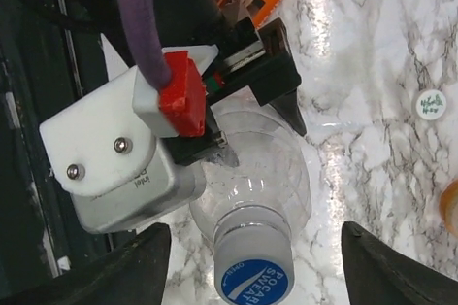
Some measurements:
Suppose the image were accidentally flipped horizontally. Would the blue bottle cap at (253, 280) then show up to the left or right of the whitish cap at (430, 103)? Right.
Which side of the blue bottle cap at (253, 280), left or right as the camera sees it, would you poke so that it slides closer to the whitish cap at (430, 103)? Left.
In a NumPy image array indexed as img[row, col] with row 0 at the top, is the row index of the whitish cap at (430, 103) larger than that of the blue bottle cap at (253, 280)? No.
